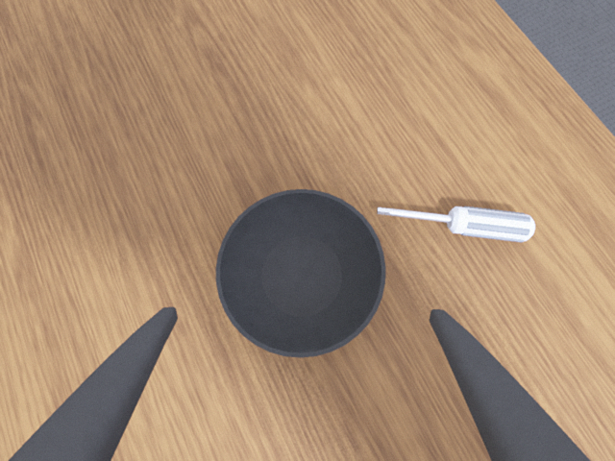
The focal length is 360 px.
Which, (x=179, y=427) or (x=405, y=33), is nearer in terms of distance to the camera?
(x=179, y=427)

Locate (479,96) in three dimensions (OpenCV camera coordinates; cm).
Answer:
(15.7, -12.2, 32.8)

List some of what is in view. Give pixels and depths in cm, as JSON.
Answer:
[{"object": "screwdriver", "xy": [477, 222], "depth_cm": 27.3}, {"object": "bowl", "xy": [301, 273], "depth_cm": 28.0}]

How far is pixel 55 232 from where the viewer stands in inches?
11.69

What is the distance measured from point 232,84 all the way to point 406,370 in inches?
11.30

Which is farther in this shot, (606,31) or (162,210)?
(606,31)

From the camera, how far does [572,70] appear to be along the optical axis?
1160 millimetres

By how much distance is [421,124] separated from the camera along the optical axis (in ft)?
1.05

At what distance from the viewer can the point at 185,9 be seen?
362mm

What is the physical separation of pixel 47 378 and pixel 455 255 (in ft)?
1.05

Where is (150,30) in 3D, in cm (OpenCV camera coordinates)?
(-15.5, -19.7, 35.5)

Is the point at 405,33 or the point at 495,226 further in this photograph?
the point at 405,33

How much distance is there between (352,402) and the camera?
258 mm

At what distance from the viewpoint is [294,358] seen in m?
0.27

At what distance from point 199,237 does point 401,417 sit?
0.666 ft

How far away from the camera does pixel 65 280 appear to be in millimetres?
286

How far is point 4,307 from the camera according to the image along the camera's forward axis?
0.28 m

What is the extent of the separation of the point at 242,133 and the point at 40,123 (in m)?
0.18
